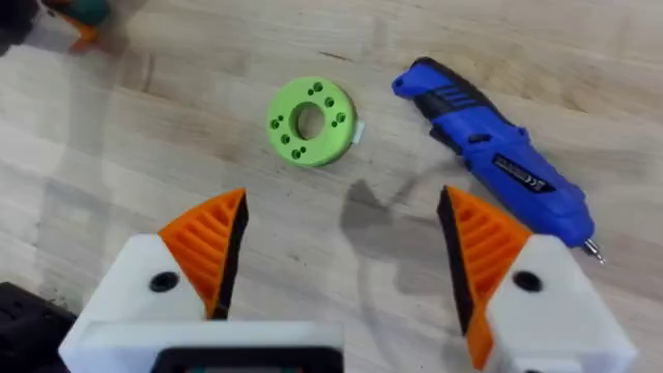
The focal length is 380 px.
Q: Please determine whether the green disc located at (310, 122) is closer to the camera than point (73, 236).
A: yes
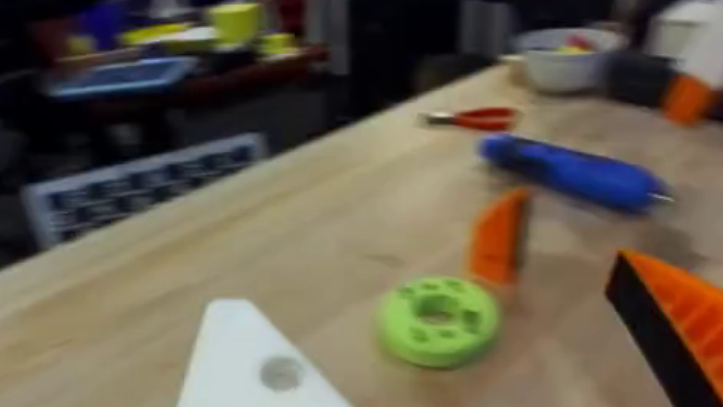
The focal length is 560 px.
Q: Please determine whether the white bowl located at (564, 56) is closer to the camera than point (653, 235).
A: no
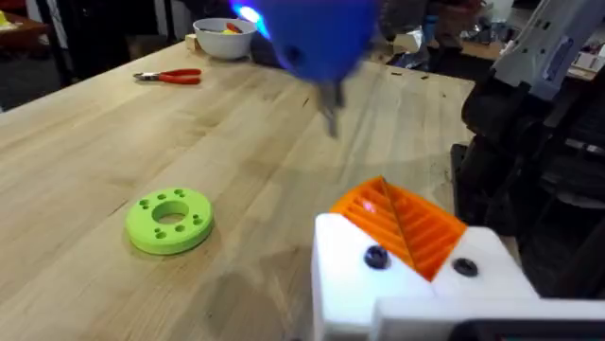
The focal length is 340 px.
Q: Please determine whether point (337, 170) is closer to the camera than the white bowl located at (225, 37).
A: yes
